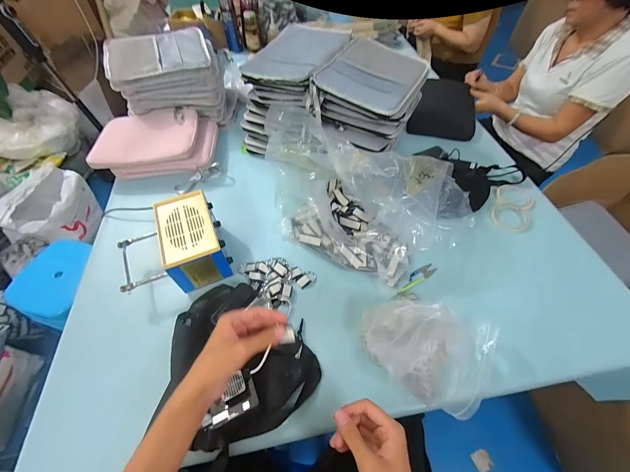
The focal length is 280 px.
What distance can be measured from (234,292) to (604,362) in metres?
0.751

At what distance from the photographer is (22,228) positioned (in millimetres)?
1199

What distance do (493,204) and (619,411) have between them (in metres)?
0.677

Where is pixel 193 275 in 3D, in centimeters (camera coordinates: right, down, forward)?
(-25.1, 8.3, 57.6)

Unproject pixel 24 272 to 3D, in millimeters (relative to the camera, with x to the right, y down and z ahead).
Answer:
(-1040, 129, 993)

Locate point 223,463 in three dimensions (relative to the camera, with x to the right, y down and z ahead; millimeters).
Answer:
(-147, 365, 446)

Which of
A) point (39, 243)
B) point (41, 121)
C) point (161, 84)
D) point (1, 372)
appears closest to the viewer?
point (161, 84)

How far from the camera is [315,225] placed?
675mm

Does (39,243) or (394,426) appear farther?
(39,243)

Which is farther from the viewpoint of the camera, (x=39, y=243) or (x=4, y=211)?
(x=39, y=243)

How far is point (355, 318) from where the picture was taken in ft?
1.897

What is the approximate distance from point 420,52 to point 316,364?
177.5cm

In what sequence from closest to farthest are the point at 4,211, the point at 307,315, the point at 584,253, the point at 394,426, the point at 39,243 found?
the point at 394,426, the point at 307,315, the point at 584,253, the point at 4,211, the point at 39,243

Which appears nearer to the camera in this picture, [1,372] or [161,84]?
[161,84]

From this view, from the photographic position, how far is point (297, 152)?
0.672 meters

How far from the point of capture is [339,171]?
646 mm

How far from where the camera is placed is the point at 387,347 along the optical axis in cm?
47.1

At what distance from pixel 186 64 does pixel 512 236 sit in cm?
102.7

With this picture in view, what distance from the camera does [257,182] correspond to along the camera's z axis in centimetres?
83.2

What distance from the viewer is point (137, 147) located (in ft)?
2.604

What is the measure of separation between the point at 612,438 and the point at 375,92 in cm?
116.9

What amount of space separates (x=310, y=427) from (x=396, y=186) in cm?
53.8

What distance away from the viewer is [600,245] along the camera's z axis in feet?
2.949
